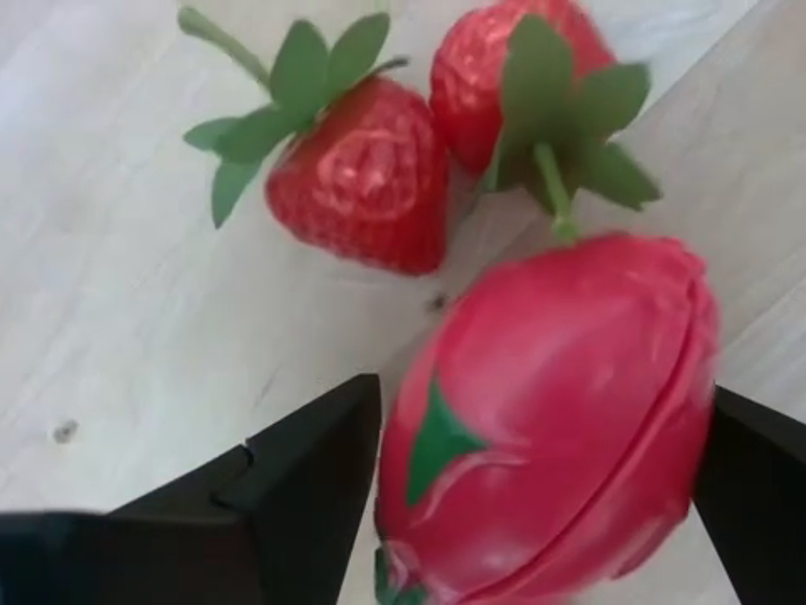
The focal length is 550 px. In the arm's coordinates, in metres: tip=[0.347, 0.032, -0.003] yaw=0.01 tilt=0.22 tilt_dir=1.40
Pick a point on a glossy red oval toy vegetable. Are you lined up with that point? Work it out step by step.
Glossy red oval toy vegetable: pixel (546, 431)
Going straight down, the gripper lands at: (528, 402)
Offset right in the picture: about -0.002 m
Offset up in the picture: about 0.008 m, after correcting for the viewing angle (in raw pixels, the point is below the landing spot)
Picture right, in the arm's axes = (cos(yaw), sin(yaw)) = (cos(0.01), sin(0.01)) = (1.000, 0.010)
Picture up, in the arm's axes = (-sin(yaw), cos(yaw)) = (-0.010, 1.000)
Move = offset right * picture right + offset up * picture up = -0.002 * (1.000, 0.010) + 0.008 * (-0.010, 1.000) = (-0.002, 0.008) m
Goal = tip + move = (0.347, 0.032) + (-0.002, 0.008) = (0.345, 0.040) m
Length of the move = sqrt((-0.002)^2 + 0.008^2) = 0.008 m
Lined up (within 0.02 m)? 0.008 < 0.02, so yes
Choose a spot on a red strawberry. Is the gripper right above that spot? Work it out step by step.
Red strawberry: pixel (356, 190)
Going straight down, the gripper lands at: (528, 402)
Offset right in the picture: about -0.029 m
Offset up in the picture: about 0.040 m
Picture right, in the arm's axes = (cos(yaw), sin(yaw)) = (cos(0.01), sin(0.01)) = (1.000, 0.010)
Picture up, in the arm's axes = (-sin(yaw), cos(yaw)) = (-0.010, 1.000)
Move = offset right * picture right + offset up * picture up = -0.029 * (1.000, 0.010) + 0.040 * (-0.010, 1.000) = (-0.029, 0.040) m
Goal = tip + move = (0.347, 0.032) + (-0.029, 0.040) = (0.318, 0.072) m
Length of the move = sqrt((-0.029)^2 + 0.040^2) = 0.049 m
Lined up (within 0.02 m)? 0.049 >= 0.02, so no
